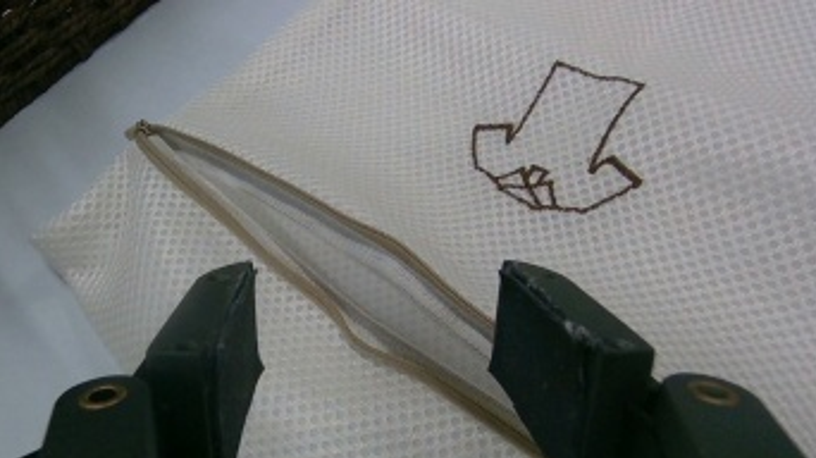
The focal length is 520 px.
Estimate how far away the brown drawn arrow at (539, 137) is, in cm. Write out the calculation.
Real size ~ 4.8 cm
Endpoints: (473, 137), (609, 137)
Size in pixels = 609 - 473 = 136 px
Depth = focal length * real size / size in pixels = 520 * 4.8 / 136 = 18.4 cm
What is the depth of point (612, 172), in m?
0.180
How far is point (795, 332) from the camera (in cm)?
14.7
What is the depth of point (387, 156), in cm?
20.5
